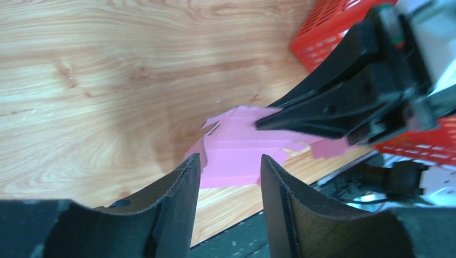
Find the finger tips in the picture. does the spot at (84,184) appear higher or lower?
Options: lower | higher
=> lower
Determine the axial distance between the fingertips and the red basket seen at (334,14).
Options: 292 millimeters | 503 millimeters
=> 292 millimeters
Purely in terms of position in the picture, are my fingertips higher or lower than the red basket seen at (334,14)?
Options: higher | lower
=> lower
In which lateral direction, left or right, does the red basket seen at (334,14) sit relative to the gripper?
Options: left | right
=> right
